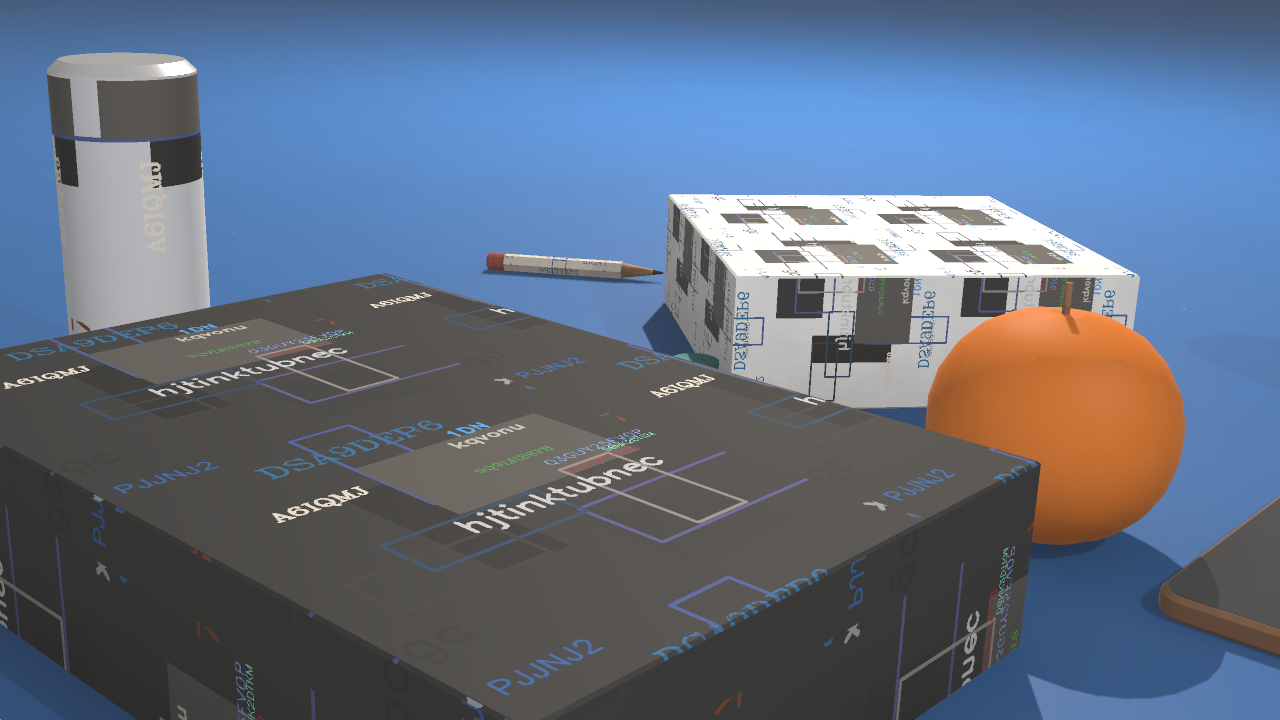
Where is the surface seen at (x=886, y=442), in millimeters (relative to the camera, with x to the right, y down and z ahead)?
(68, 23, 407)

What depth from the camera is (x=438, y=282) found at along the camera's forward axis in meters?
0.786

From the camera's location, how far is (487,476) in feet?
1.227

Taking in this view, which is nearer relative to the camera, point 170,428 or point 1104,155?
point 170,428

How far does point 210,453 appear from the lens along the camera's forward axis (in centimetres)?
38.3

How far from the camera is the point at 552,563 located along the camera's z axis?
326 millimetres

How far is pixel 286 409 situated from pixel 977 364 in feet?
0.691

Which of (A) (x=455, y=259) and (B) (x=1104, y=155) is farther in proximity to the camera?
(B) (x=1104, y=155)

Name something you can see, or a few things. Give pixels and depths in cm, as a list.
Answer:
- pencil (565, 266): 80.4 cm
- can (128, 187): 54.0 cm

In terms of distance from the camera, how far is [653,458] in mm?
390

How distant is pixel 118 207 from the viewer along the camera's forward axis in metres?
0.542

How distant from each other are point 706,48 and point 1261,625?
5.819 ft

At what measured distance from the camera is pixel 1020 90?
1731 mm

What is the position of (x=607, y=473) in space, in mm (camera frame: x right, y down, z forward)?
(-8, 29, 379)

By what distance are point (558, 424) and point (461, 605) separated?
11.3 cm

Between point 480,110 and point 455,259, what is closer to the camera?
point 455,259

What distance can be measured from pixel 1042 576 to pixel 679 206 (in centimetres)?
31.1

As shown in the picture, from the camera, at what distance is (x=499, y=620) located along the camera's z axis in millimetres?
300
